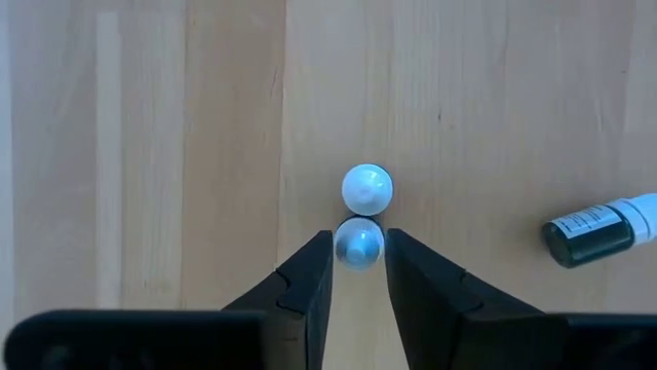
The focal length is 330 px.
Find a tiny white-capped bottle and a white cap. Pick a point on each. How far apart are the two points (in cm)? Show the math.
Tiny white-capped bottle: at (598, 231), depth ≈ 11.8 cm
White cap: at (368, 190), depth ≈ 11.5 cm
Difference across the image ≈ 8.5 cm
Depth difference = 11.8 − 11.5 = 0.3 cm
Distance = √(difference across the image² + depth difference²) = √(8.5² + 0.3²) = 8.5 cm
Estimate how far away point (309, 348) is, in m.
0.064
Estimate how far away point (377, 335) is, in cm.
14.4
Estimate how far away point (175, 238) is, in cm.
15.5
